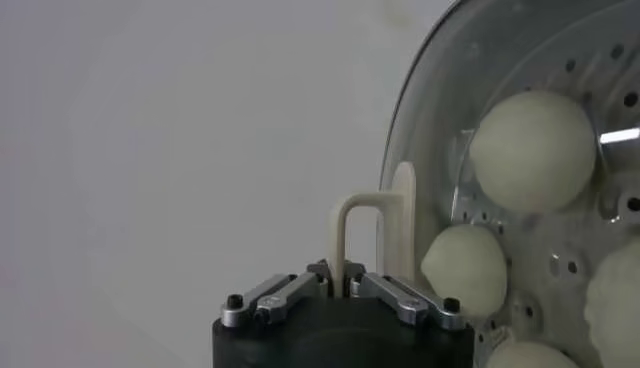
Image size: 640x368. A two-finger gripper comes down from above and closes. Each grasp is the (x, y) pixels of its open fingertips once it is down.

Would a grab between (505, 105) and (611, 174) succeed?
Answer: Yes

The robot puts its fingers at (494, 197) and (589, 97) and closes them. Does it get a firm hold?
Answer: Yes

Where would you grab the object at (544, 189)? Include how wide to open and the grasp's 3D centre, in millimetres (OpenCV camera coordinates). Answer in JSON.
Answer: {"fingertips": [[530, 91], [533, 223]], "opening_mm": 83, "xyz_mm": [132, -18, 204]}

